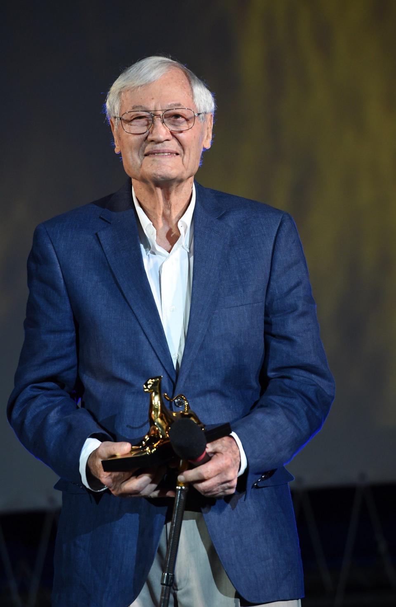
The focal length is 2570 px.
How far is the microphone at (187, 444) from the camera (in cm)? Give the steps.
Edge pixels: (187, 417), (188, 462)
True size parallel to the image plane ≈ 7.7 cm
Size in the image = √((188 - 187)² + (462 - 417)²) = 45 px
Depth = focal length × true size / size in the image = 2570 × 7.7 / 45 = 439.8 cm
